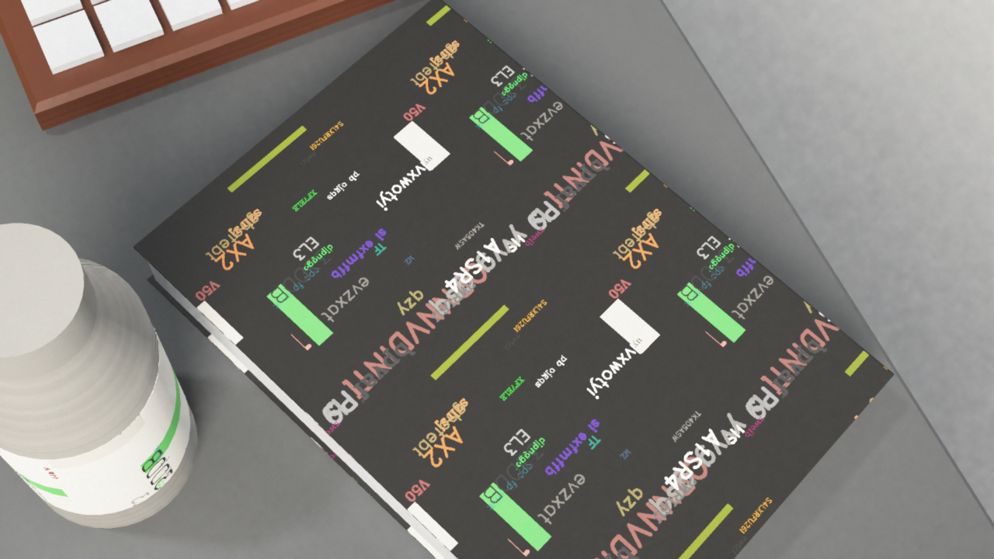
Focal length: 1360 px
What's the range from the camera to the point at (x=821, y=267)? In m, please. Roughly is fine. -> 0.41 m.
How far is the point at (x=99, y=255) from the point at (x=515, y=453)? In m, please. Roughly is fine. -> 0.14 m.
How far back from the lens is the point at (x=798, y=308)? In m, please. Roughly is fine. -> 0.38 m.
